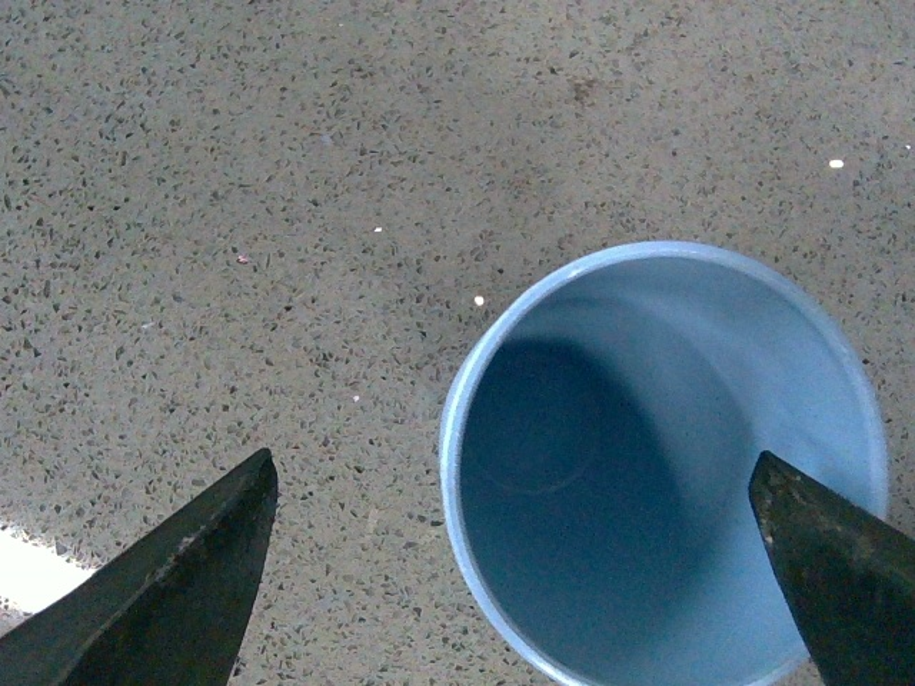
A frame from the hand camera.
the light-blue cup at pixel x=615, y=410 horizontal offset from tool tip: right: 0.044 meters
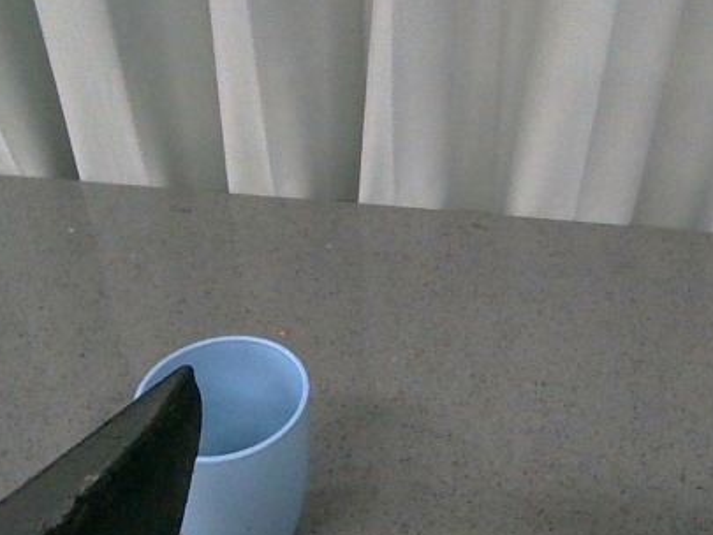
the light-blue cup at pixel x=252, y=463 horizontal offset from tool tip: left: 0.079 meters
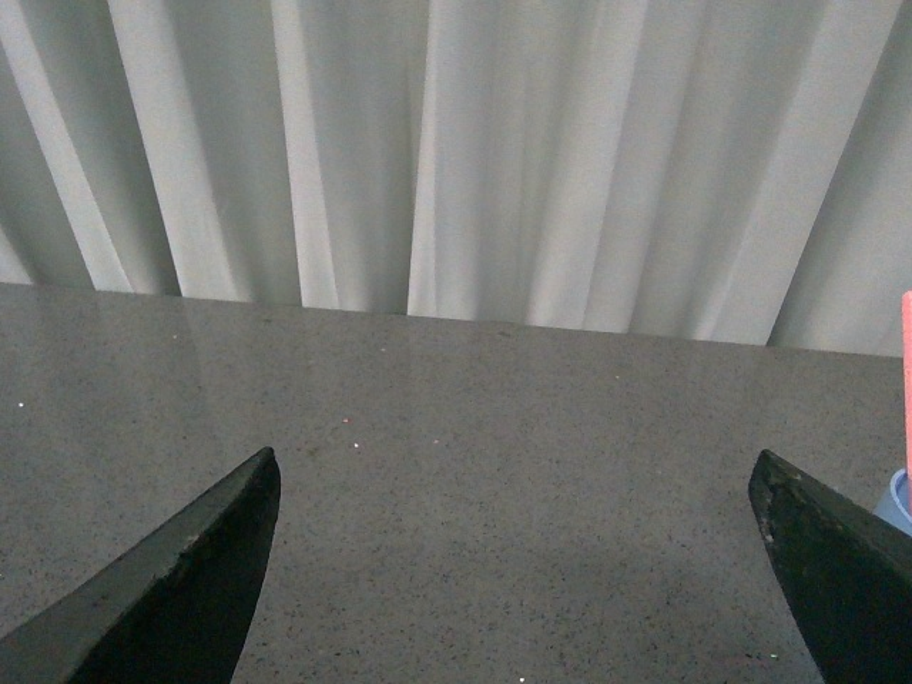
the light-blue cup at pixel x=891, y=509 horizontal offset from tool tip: right: 0.240 meters
